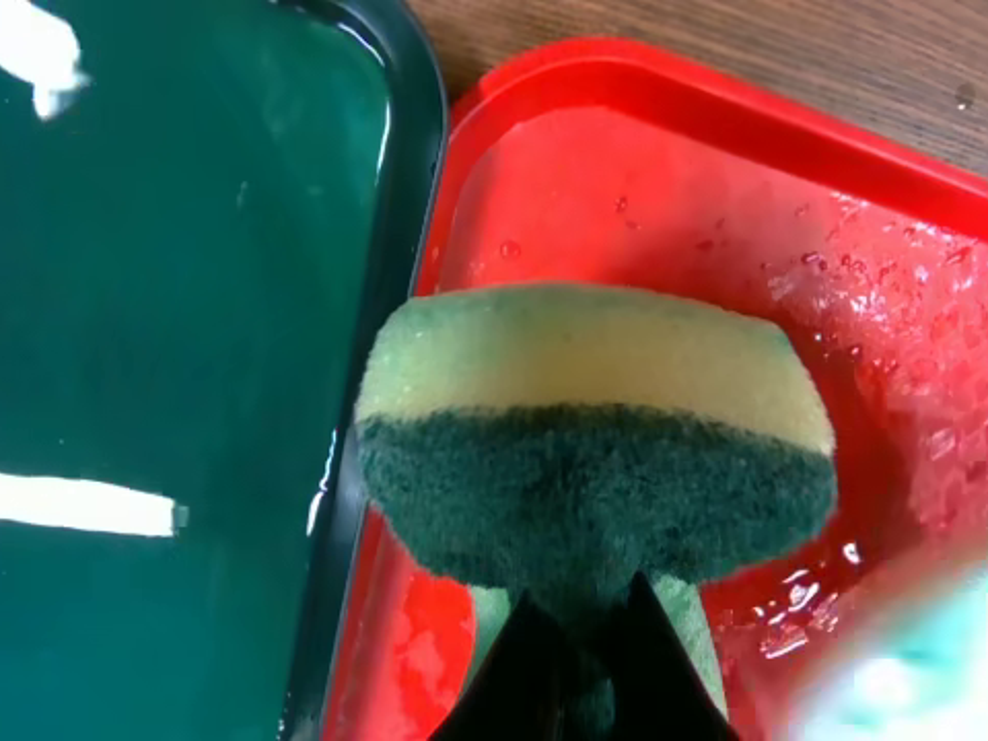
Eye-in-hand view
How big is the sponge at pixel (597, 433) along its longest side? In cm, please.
6.3 centimetres
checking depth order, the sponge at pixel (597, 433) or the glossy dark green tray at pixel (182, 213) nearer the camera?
The sponge
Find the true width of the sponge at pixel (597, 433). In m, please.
0.040 metres
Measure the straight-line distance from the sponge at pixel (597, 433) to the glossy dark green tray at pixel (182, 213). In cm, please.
12.3 centimetres
